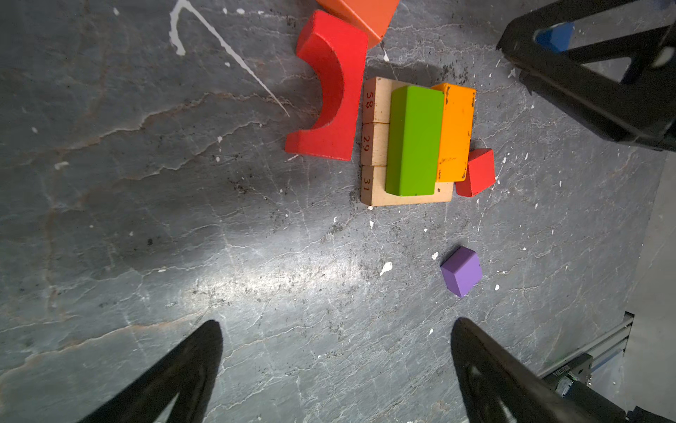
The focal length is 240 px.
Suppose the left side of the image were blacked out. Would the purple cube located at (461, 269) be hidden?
no

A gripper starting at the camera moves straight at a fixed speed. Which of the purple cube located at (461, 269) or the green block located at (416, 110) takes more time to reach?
the purple cube

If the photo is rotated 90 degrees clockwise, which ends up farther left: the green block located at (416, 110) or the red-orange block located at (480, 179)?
the red-orange block

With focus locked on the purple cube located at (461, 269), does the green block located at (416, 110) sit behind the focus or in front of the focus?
in front of the focus

